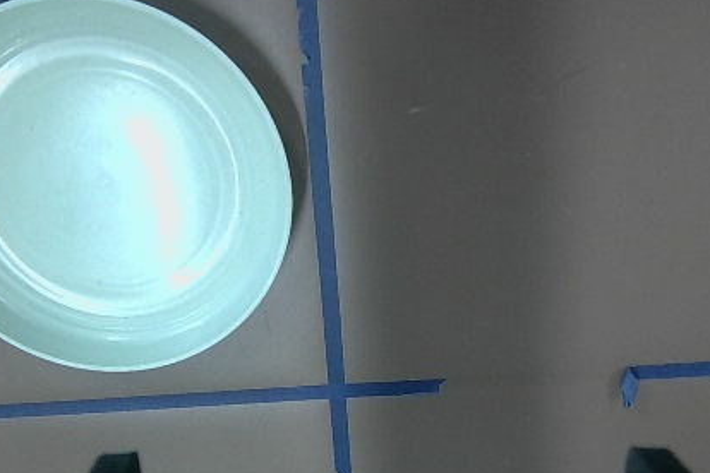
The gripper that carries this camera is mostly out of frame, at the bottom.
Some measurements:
alignment offset from the gripper's centerline to the plate seen at <91, 163> (centimeters; use signs: + is left and down) = (13.6, -4.2)
fingertips to the plate seen at <91, 163> along approach axis (centimeters) = 26.1
